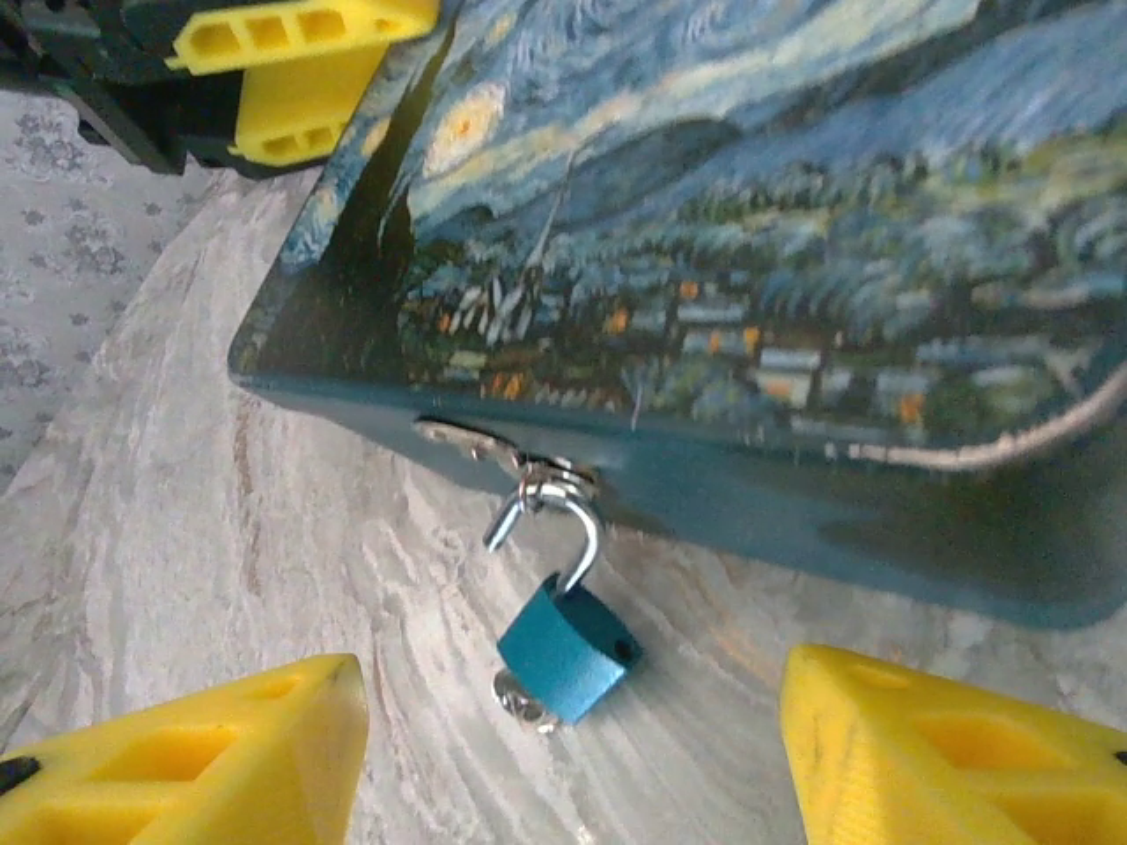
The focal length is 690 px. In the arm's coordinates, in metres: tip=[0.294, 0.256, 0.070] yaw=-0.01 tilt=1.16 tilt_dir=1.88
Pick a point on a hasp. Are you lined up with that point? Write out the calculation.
Hasp: at (511, 453)
Going straight down, the gripper lands at: (736, 740)
Gap right in the image ≈ -0.006 m
Gap up in the image ≈ 0.036 m
Image right, in the arm's axes = (cos(yaw), sin(yaw)) = (cos(-0.01), sin(-0.01)) = (1.000, -0.010)
Image up, in the arm's axes = (-sin(yaw), cos(yaw)) = (0.010, 1.000)
Move = gap right × image right + gap up × image up = -0.006 × (1.000, -0.010) + 0.036 × (0.010, 1.000) = (-0.006, 0.036) m
New position = tip + move = (0.294, 0.256) + (-0.006, 0.036) = (0.288, 0.292) m
Distance to move = √((-0.006)² + 0.036²) = 0.036 m
Lined up (within 0.02 m)? 0.036 ≥ 0.02, so no
